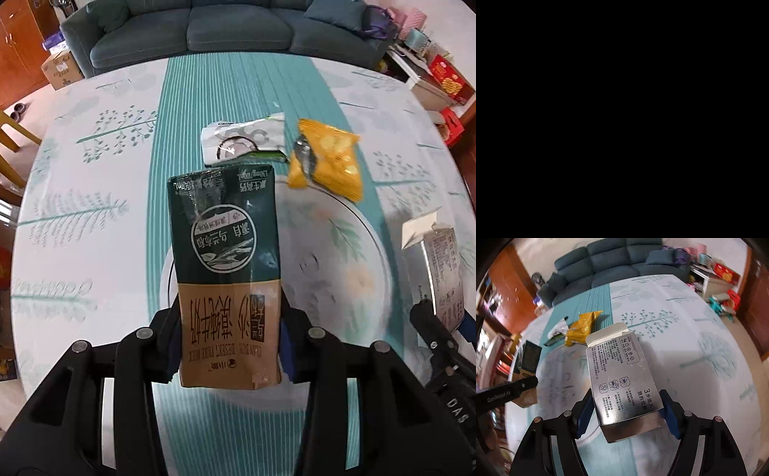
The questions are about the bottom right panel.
**Question:** Camera-to-point (598, 376) range, in cm? Reply in plain English.
**Answer:** Relative to the camera, point (598, 376) sits at a depth of 11.0 centimetres.

**Question:** Camera-to-silver cardboard box at (620, 376) range, in cm? Reply in plain English.
**Answer:** Relative to the camera, the silver cardboard box at (620, 376) sits at a depth of 10.9 centimetres.

**Question:** Camera-to-white wrapper at (557, 329) range, in cm? Reply in plain English.
**Answer:** Relative to the camera, the white wrapper at (557, 329) sits at a depth of 19.3 centimetres.

**Question:** Camera-to-point (548, 376) range, in cm? Reply in plain English.
**Answer:** Relative to the camera, point (548, 376) sits at a depth of 16.0 centimetres.

**Question:** Camera-to-point (557, 289) range, in cm? Reply in plain English.
**Answer:** Relative to the camera, point (557, 289) sits at a depth of 115.6 centimetres.

**Question:** Camera-to-point (654, 357) range, in cm? Reply in plain English.
**Answer:** Relative to the camera, point (654, 357) sits at a depth of 14.4 centimetres.

**Question:** Say the depth of point (653, 323). Answer in cm. Reply in plain English.
**Answer:** The camera sees point (653, 323) at a depth of 17.0 centimetres.

